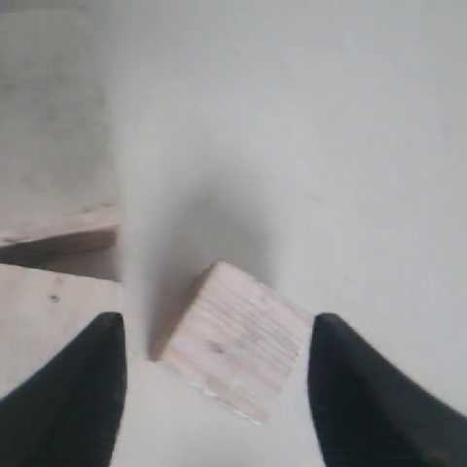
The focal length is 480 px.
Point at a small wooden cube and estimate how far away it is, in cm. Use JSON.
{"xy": [237, 348], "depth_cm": 19.2}
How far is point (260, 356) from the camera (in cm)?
19.3
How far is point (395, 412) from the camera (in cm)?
7.6
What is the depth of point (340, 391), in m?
0.10
